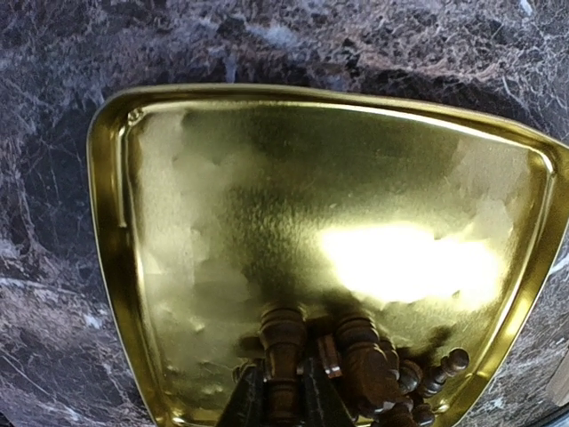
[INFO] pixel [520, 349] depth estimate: 5.3 in
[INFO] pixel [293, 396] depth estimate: 3.0 in
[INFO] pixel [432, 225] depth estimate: 3.9 in
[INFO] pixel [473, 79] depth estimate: 3.2 in
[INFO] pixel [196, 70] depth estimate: 3.2 in
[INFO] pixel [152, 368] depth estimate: 4.7 in
